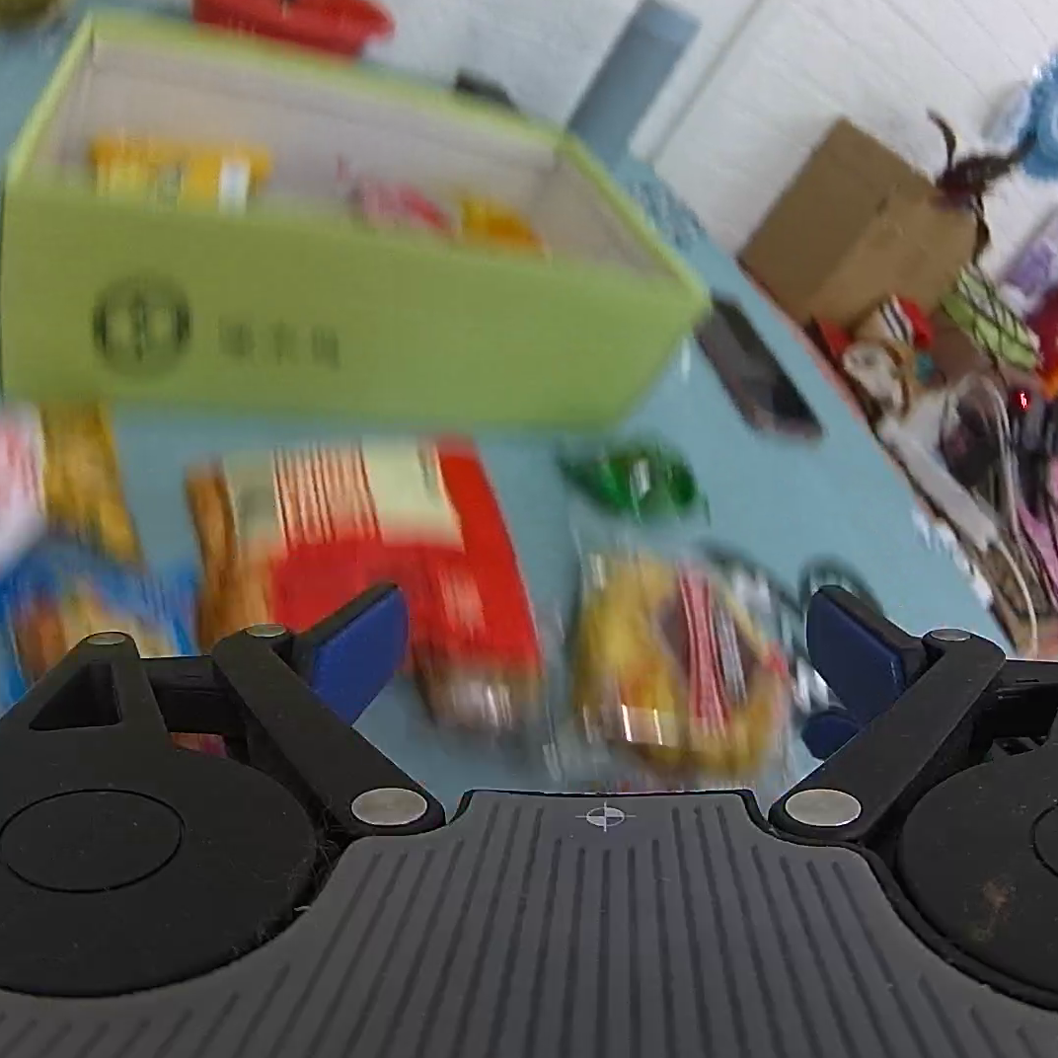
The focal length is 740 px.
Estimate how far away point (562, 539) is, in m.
0.301
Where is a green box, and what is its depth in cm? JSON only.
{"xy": [323, 315], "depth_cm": 23.3}
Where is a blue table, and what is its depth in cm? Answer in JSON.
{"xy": [817, 513], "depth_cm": 43.2}
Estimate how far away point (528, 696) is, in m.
0.208
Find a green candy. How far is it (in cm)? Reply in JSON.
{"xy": [633, 483], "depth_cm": 31.2}
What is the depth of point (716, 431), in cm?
43.7
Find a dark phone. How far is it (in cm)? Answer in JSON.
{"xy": [757, 375], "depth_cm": 51.0}
